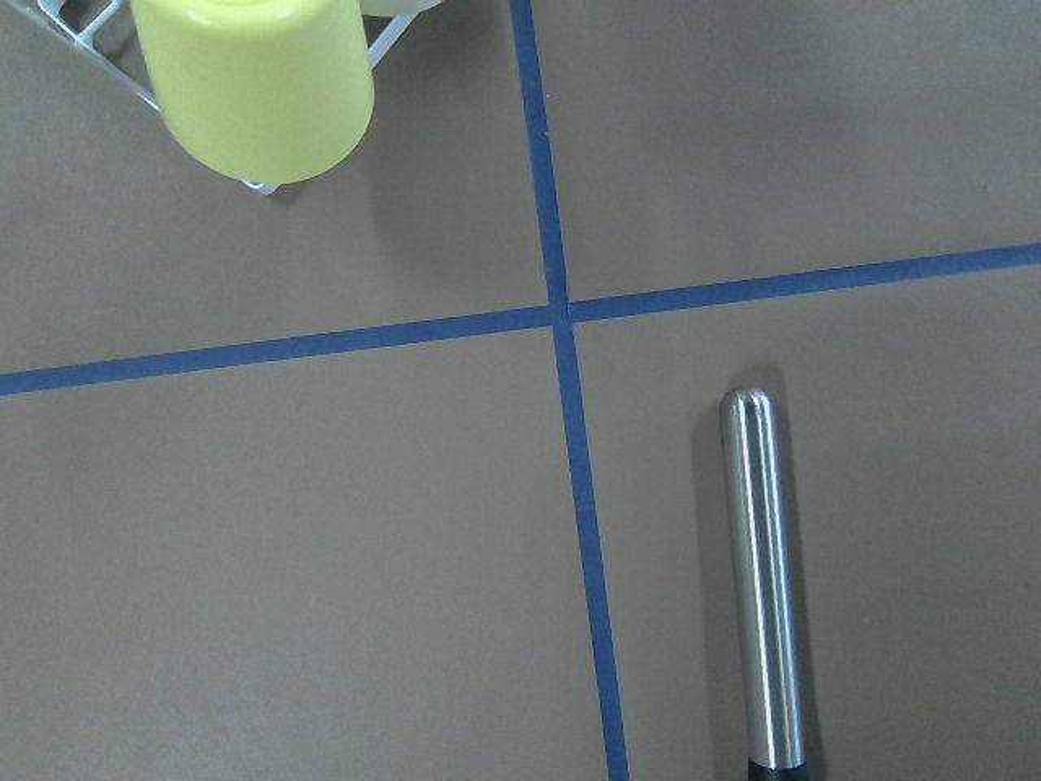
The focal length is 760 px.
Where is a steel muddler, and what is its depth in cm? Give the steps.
Position in the image: (765, 586)
Opposite edges: (737, 587), (793, 582)
Apparent size = sqrt((793 - 737)^2 + (587 - 582)^2) = 56 px
True size ≈ 2.7 cm
Depth = focal length * true size / apparent size = 760 * 2.7 / 56 = 36.6 cm
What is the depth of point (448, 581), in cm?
36.1
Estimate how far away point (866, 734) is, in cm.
36.6
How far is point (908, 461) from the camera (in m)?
0.359
